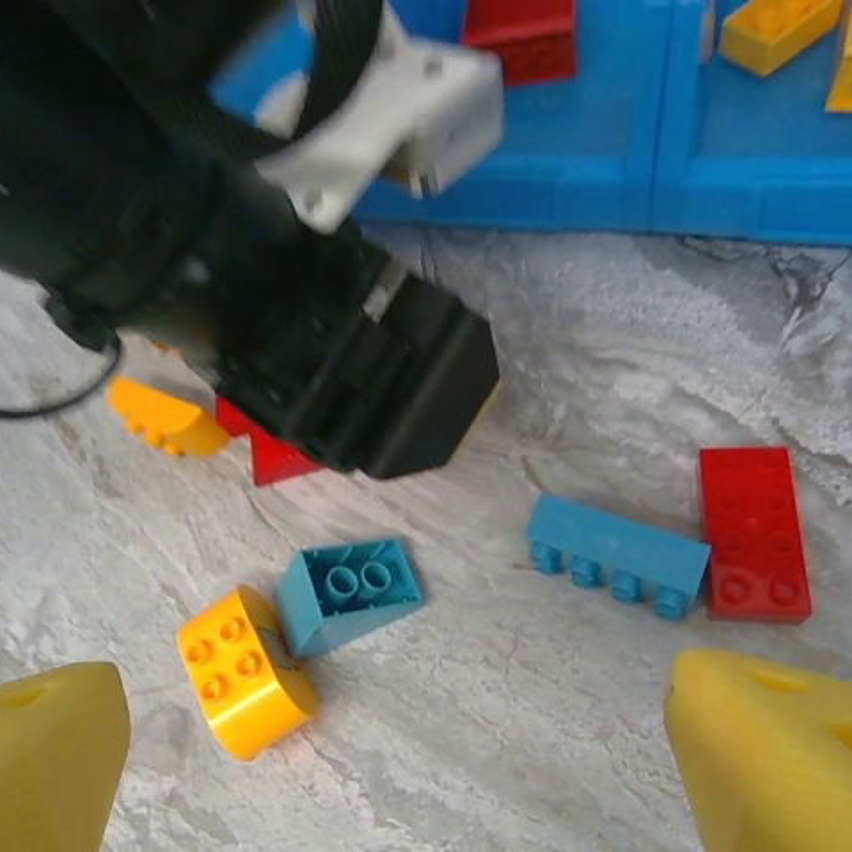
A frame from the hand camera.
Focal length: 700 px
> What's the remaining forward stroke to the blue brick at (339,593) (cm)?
Along where the gripper points, the separation between its tips and the blue brick at (339,593) is 15.2 centimeters.
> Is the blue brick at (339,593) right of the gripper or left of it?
The lateral correction needed for the blue brick at (339,593) is to the left.
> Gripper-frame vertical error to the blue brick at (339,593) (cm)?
The TCP, moving up or down in the gripper's frame to center on the blue brick at (339,593), needs to go 10.6 centimeters down.
